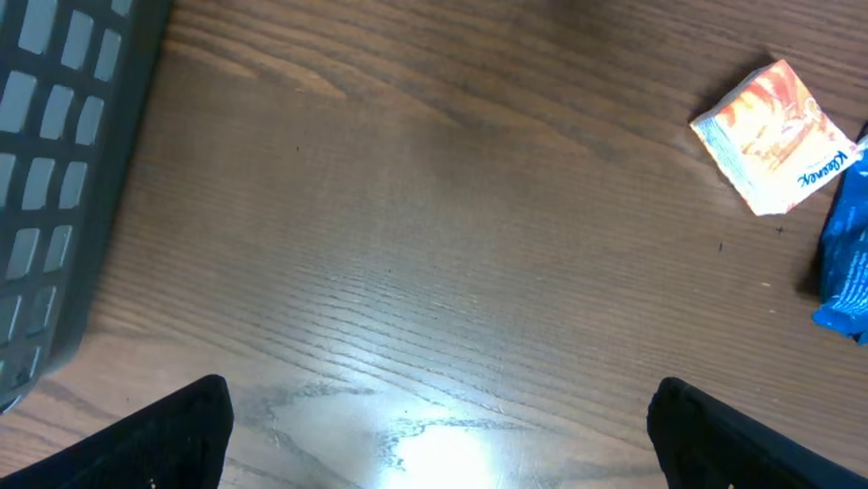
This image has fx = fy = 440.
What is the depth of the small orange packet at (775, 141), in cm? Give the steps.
Real span ≈ 7.5 cm
Edge pixels: (733, 89), (814, 190)
Apparent span = sqrt((814 - 733)^2 + (190 - 89)^2) = 129 px
Distance = focal length * real span / apparent span = 440 * 7.5 / 129 = 25.6 cm
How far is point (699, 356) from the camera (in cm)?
29.1
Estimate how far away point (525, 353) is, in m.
0.294
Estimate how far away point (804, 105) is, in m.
0.247
